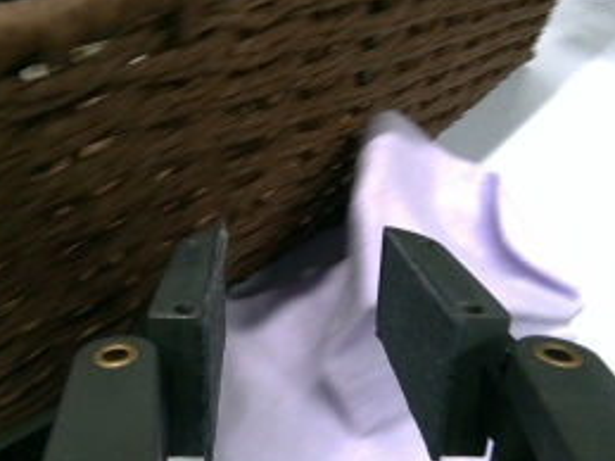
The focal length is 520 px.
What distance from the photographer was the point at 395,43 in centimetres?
17.0

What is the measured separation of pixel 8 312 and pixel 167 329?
0.055m

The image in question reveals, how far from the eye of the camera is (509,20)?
0.808 ft

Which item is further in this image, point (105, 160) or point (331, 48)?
point (331, 48)

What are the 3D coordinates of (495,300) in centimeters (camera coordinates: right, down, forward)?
(2.7, 1.0, 8.0)

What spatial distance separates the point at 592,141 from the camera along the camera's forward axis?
281 mm

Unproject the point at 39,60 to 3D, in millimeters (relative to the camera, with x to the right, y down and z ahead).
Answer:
(-42, -27, 77)

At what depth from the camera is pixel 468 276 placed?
8.7cm

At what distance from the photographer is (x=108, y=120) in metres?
0.095

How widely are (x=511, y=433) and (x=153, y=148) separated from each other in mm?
84

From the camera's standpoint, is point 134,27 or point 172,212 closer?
point 134,27

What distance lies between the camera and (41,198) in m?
0.093

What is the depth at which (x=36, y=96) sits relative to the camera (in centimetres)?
8.0

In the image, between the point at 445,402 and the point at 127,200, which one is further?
the point at 127,200

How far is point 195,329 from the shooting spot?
0.072 m

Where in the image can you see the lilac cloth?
(419, 193)

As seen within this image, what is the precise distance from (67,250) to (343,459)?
0.098 m

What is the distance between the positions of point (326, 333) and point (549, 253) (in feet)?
0.359
